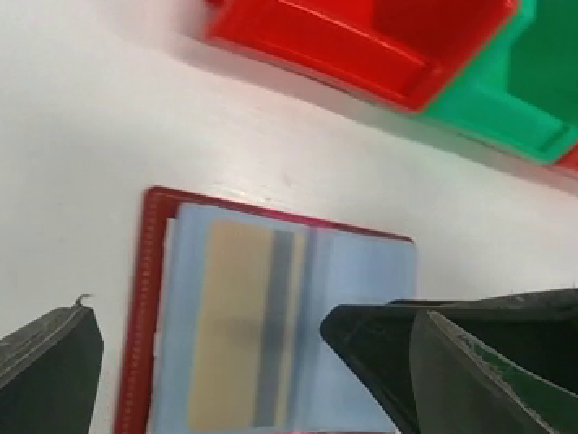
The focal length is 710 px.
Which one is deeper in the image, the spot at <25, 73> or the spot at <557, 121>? the spot at <557, 121>
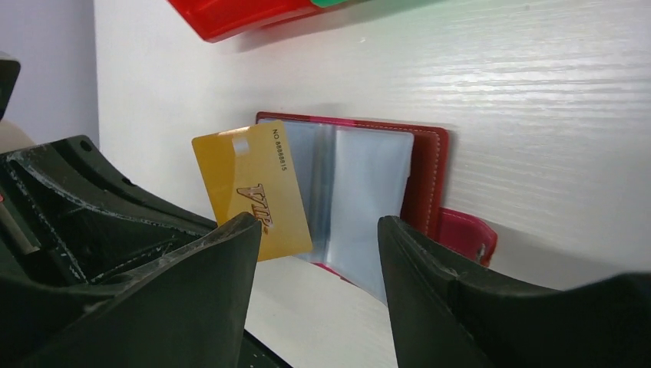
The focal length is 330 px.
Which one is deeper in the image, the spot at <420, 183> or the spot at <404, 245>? the spot at <420, 183>
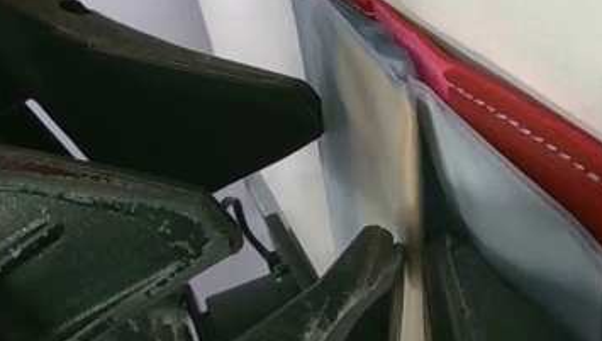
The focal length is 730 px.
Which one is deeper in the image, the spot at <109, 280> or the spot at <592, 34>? the spot at <109, 280>
